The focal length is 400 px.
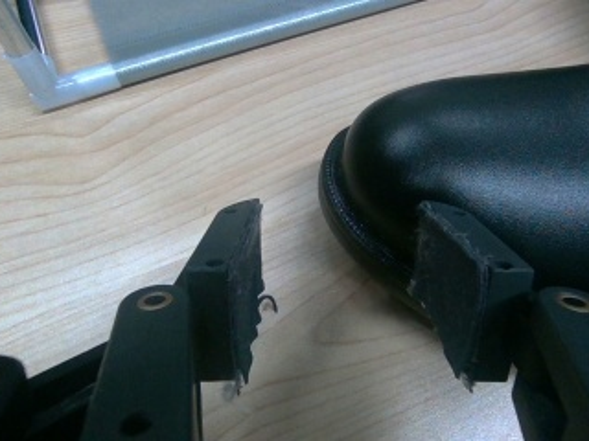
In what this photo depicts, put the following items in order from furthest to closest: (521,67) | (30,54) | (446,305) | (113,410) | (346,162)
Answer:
1. (521,67)
2. (30,54)
3. (346,162)
4. (446,305)
5. (113,410)

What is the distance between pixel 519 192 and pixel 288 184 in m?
0.088

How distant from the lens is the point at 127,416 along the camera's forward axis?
4.8 cm

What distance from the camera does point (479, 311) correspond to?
7.2cm

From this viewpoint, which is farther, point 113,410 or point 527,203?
point 527,203

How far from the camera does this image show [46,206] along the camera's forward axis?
15.5cm

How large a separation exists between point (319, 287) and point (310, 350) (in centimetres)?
2.2

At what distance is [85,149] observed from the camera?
0.556 feet

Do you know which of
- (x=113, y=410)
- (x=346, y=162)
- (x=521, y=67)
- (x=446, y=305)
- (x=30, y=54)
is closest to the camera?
(x=113, y=410)

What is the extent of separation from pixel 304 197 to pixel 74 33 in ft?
0.507

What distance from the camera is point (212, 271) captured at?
0.071m

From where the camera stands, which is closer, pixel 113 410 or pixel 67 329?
pixel 113 410

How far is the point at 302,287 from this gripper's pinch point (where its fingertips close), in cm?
3.2

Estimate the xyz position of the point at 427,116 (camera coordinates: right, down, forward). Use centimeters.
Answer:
(3.6, -2.8, 10.6)

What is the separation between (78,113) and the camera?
0.589 ft

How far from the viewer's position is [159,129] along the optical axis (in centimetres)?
17.5

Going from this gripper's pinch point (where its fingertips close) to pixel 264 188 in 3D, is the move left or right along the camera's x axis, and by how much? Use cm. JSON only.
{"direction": "left", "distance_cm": 2.4}

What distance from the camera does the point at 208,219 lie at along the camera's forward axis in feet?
0.500

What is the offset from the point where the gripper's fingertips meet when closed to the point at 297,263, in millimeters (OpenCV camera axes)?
(-11, 8, 30)

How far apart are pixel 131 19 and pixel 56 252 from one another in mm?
135

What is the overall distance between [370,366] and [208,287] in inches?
2.97

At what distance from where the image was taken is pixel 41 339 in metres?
0.130

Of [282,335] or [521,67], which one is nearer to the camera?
[282,335]

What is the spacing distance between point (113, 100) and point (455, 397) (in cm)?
18.3

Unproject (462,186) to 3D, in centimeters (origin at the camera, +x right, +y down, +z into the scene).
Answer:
(4.1, -0.8, 9.7)

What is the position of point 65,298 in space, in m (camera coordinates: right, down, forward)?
(-0.078, 0.027, 0.137)

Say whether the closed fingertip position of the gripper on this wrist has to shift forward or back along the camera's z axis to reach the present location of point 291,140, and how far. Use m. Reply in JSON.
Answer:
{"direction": "forward", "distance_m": 0.059}
